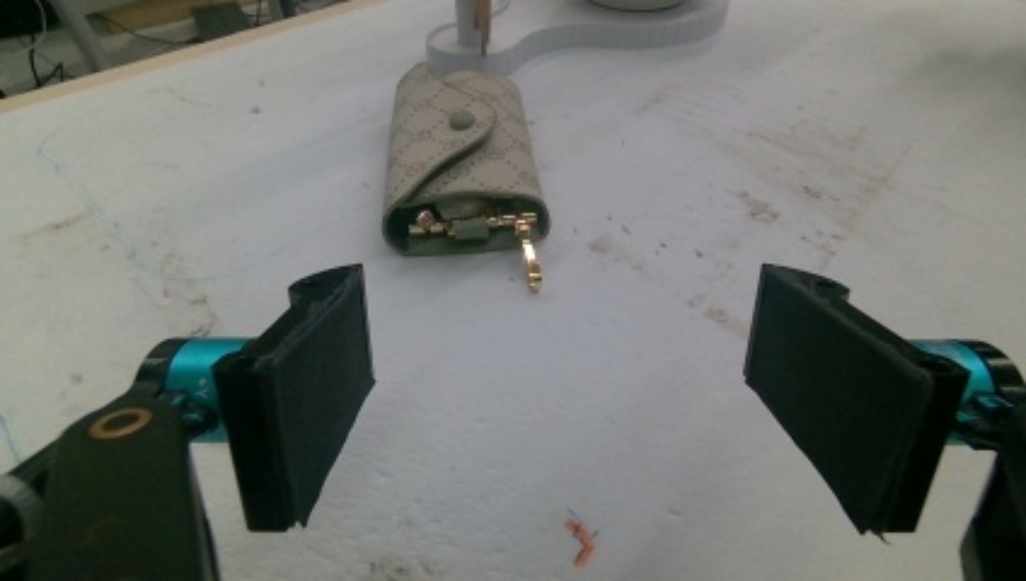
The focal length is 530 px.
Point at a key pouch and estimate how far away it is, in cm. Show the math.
Location: (465, 204)
Opposite edges: (391, 156), (535, 178)
Size in pixels = √((535 - 391)² + (178 - 156)²) = 146 px
True size ≈ 5.6 cm
Distance = focal length × true size / size in pixels = 530 × 5.6 / 146 = 20.3 cm
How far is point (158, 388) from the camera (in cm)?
7.7
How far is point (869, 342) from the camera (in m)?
0.075
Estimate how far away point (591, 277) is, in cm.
19.6
